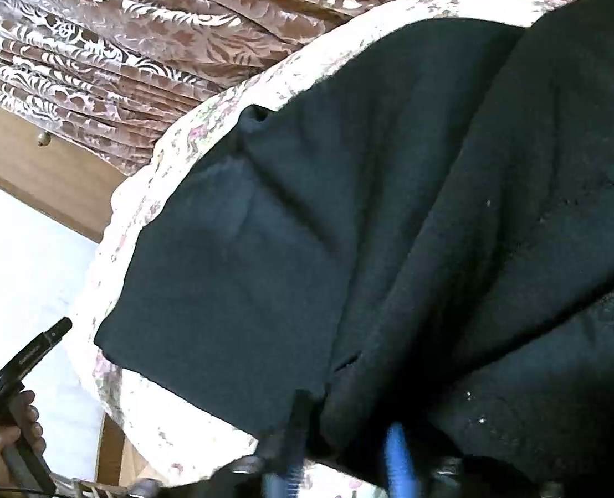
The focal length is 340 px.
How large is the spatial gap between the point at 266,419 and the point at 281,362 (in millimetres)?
29

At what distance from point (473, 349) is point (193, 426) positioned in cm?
19.9

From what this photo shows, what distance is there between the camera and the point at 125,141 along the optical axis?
2.774ft

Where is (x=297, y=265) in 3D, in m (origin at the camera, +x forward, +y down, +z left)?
(0.169, 0.008, 0.005)

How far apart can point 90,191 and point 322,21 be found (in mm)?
1403

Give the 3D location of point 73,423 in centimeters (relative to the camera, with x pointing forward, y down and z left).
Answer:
(144.1, 90.8, 140.3)

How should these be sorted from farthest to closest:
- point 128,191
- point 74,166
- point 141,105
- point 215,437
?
point 74,166 → point 128,191 → point 141,105 → point 215,437

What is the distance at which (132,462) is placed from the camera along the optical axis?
1.483 metres

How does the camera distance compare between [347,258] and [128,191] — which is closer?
[347,258]

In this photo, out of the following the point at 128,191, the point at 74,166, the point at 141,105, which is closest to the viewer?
the point at 141,105

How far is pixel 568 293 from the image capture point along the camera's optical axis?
0.075 m

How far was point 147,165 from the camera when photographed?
37.10 inches

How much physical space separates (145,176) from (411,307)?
0.938m

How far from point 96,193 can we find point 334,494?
1715 millimetres

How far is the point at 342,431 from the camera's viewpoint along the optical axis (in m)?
0.098

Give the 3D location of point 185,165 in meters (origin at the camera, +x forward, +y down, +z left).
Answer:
(0.599, -0.162, 0.227)

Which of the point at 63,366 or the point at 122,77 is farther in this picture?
the point at 63,366

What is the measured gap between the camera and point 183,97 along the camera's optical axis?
0.712 metres

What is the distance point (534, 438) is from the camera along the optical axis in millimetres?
68

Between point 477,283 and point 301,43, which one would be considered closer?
point 477,283

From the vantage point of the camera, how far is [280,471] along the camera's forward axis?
0.065m

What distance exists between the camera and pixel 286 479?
6.3cm
